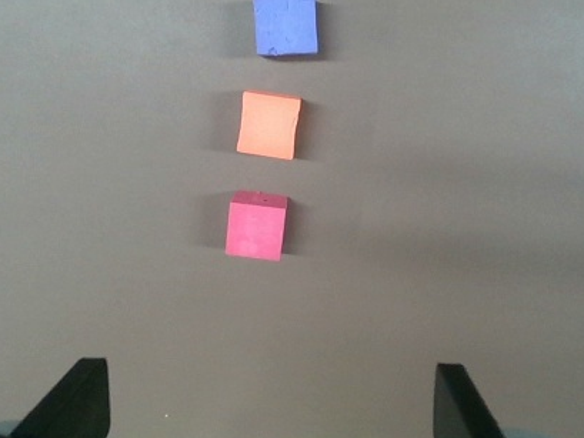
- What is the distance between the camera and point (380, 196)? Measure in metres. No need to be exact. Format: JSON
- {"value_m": 0.65}
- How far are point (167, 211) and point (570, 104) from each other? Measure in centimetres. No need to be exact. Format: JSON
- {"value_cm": 48}
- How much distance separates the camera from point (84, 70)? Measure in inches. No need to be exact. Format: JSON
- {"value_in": 24}
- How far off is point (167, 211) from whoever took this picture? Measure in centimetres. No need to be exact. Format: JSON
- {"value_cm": 66}
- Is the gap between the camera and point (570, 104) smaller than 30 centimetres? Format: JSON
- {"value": false}
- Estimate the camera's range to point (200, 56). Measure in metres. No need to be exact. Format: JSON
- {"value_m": 0.61}
